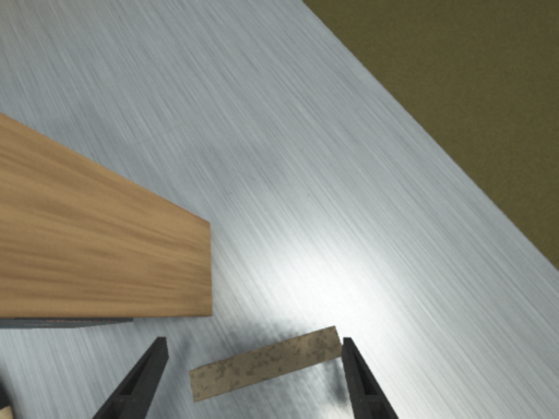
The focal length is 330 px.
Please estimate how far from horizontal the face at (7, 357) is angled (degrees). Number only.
0

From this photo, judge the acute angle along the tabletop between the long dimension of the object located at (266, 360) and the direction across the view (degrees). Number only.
16

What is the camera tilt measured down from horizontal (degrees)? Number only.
70

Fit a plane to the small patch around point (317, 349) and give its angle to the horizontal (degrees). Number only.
0

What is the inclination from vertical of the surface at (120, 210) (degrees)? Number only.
14

